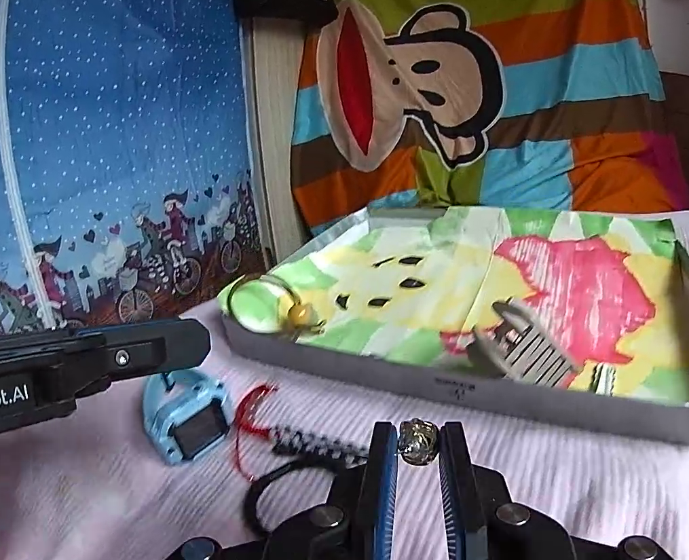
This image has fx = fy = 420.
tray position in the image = (464, 390)
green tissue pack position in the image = not in this picture
